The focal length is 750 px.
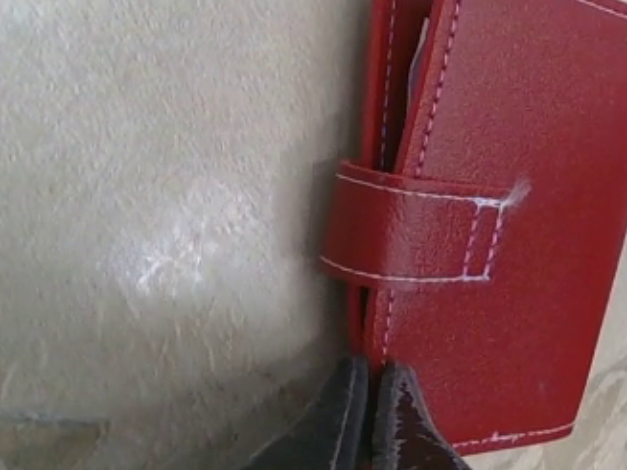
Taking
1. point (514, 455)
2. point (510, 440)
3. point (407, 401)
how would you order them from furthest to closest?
point (514, 455) → point (510, 440) → point (407, 401)

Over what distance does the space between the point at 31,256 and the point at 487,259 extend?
8.4 cm

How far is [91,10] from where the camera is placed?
0.122m

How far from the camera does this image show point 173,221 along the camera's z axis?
0.440 ft

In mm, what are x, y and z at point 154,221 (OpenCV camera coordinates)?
(-27, -2, 132)

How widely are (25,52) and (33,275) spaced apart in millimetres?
34

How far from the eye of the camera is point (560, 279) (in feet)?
0.540

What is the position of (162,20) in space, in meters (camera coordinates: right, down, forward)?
(-0.024, -0.035, 0.128)

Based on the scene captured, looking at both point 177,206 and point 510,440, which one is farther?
point 510,440

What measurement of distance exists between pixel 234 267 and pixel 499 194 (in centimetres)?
5.4

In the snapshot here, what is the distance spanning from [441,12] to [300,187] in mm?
42

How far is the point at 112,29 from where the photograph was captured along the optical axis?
12.4cm

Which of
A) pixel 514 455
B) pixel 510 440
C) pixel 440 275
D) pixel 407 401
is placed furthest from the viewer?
pixel 514 455

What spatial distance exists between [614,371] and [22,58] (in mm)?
185

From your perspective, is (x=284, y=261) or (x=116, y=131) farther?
(x=284, y=261)

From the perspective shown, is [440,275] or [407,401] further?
[440,275]

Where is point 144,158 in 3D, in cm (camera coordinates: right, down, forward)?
(-2.8, -1.3, 13.0)

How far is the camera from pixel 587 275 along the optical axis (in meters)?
0.169

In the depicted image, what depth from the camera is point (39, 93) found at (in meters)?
0.119

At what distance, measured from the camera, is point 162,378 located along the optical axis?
0.448 ft

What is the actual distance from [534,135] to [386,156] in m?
0.031

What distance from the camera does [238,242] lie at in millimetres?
142

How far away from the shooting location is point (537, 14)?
14.0 centimetres
